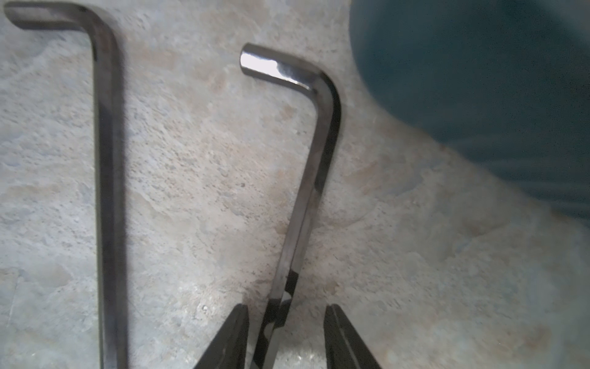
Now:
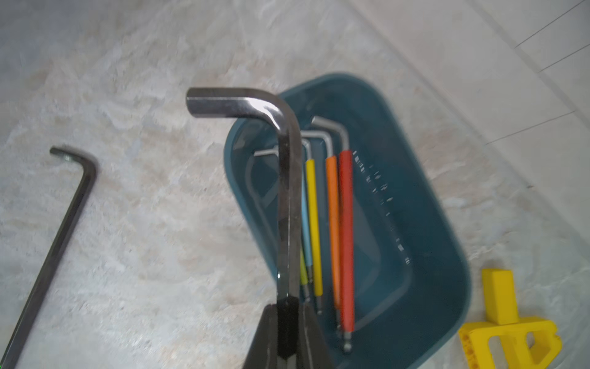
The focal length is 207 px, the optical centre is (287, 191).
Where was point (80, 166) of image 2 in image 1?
[81, 49]
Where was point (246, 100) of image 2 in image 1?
moved
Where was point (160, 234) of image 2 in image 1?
[287, 140]
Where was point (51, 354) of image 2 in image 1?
out of view
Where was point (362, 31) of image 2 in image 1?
out of view
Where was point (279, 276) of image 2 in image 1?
moved
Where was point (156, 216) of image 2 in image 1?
[264, 105]
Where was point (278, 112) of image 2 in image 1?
moved
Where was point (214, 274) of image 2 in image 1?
[420, 187]
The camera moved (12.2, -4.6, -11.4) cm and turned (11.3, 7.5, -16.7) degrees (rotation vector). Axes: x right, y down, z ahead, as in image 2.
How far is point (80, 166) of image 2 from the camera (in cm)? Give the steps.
In image 1: (81, 49)
Lens distortion: small, but non-square pixels can throw off triangulation
Depth by eye ≈ 21.2 cm
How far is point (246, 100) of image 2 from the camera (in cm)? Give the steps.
In image 1: it moved, so can't triangulate
Depth by eye ≈ 10.5 cm
